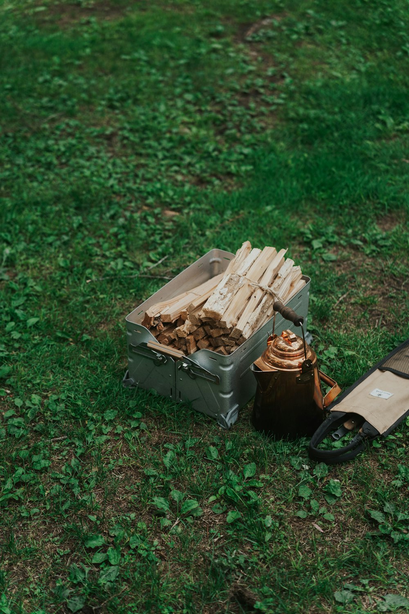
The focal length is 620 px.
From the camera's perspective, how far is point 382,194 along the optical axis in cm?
612

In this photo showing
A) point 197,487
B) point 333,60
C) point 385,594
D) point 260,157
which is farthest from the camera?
point 333,60

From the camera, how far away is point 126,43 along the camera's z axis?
9.34 meters

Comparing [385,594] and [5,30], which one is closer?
[385,594]

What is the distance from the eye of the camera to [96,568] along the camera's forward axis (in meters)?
3.13

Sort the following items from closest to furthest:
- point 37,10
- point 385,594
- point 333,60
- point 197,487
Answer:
point 385,594
point 197,487
point 333,60
point 37,10

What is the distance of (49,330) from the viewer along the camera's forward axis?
482 centimetres

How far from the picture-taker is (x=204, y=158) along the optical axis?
7.03 m

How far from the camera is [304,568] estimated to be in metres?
3.06

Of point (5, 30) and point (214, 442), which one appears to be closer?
point (214, 442)

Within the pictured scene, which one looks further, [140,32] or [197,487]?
[140,32]

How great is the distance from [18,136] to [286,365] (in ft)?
17.5

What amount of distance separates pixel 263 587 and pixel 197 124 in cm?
584

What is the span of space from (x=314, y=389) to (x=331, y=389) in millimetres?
326

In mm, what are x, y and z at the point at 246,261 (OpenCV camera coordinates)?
(288, -314, 4246)

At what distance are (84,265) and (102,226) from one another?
631 millimetres

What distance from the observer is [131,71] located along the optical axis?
868 cm

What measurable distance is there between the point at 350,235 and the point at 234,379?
2.58m

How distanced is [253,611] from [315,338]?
2163mm

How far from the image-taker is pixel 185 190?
21.1 ft

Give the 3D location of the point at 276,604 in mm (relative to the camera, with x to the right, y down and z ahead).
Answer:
(340, 1398, 2904)

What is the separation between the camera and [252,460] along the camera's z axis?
3.66 meters

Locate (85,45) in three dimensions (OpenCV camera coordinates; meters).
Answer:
(-1.80, -3.97, 9.38)
